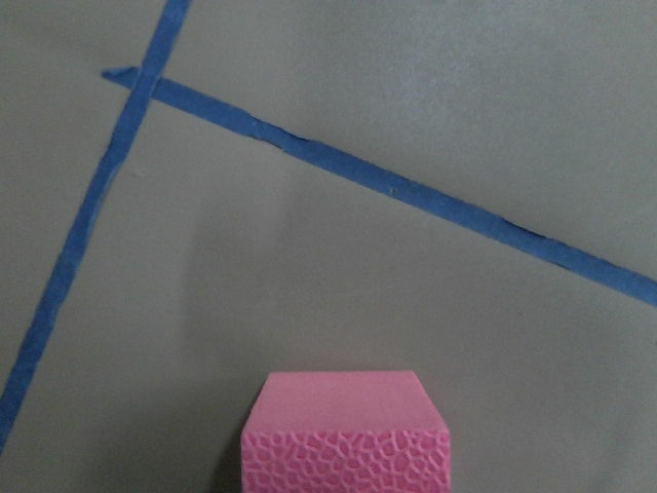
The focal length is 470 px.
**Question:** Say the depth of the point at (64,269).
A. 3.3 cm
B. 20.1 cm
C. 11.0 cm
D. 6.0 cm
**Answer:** B. 20.1 cm

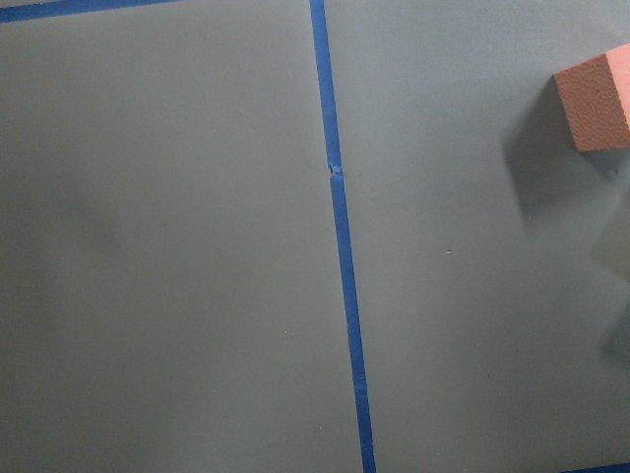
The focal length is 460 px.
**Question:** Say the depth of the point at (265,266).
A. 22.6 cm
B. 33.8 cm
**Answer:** B. 33.8 cm

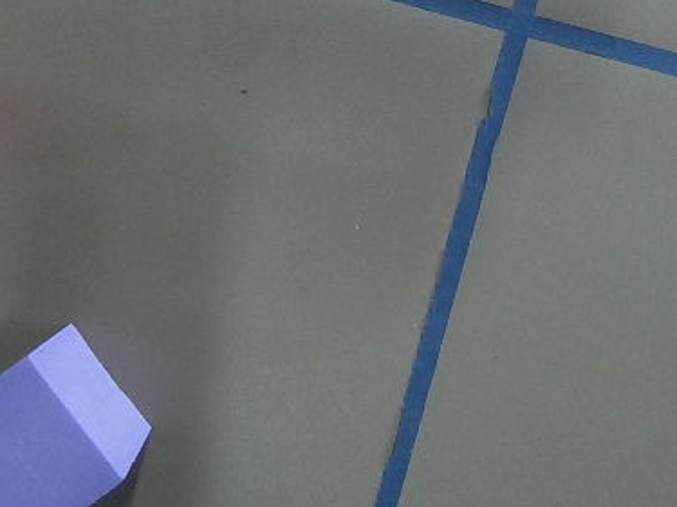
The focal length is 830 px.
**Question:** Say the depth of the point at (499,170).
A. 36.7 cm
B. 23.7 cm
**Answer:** A. 36.7 cm

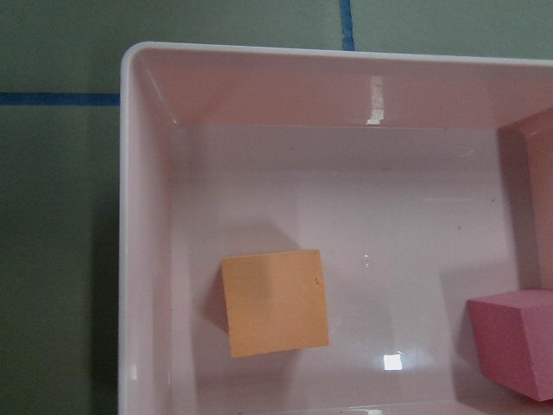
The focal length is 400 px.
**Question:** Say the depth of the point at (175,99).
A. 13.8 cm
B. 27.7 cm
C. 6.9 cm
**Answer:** B. 27.7 cm

